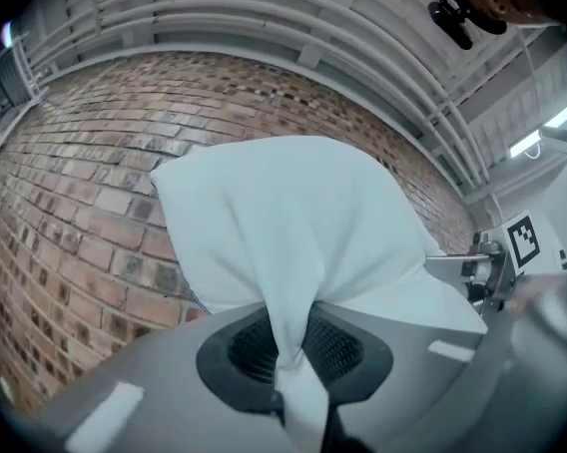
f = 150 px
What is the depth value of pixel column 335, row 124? roughly 59.3 centimeters
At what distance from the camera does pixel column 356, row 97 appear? roughly 88.5 centimeters
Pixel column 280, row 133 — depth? roughly 45.1 centimeters
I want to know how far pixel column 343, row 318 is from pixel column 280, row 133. roughly 52.3 centimeters
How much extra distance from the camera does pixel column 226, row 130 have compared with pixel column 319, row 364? roughly 31.8 centimeters
